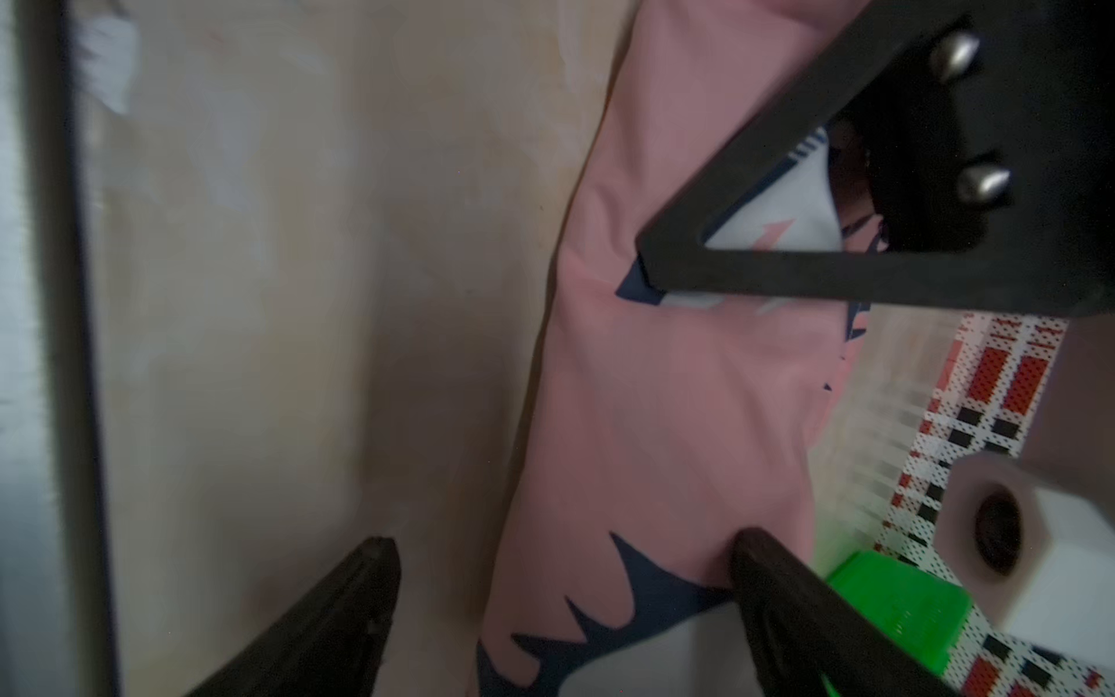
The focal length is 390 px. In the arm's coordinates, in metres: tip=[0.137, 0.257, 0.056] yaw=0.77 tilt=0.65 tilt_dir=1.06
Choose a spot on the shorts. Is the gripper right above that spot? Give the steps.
Shorts: pixel (664, 422)
Spot straight below the gripper: (521, 520)
Offset right in the picture ~ 0.030 m
Offset up in the picture ~ 0.029 m
Picture right, in the arm's axes = (cos(yaw), sin(yaw)) = (cos(0.77), sin(0.77)) = (0.718, 0.696)
Picture up, in the arm's axes = (-sin(yaw), cos(yaw)) = (-0.696, 0.718)
Move = offset right * picture right + offset up * picture up = 0.030 * (0.718, 0.696) + 0.029 * (-0.696, 0.718) = (0.001, 0.042) m
Goal = tip + move = (0.137, 0.257) + (0.001, 0.042) = (0.138, 0.299) m
Length of the move = sqrt(0.001**2 + 0.042**2) = 0.042 m
Lined up (within 0.02 m)? 0.042 >= 0.02, so no
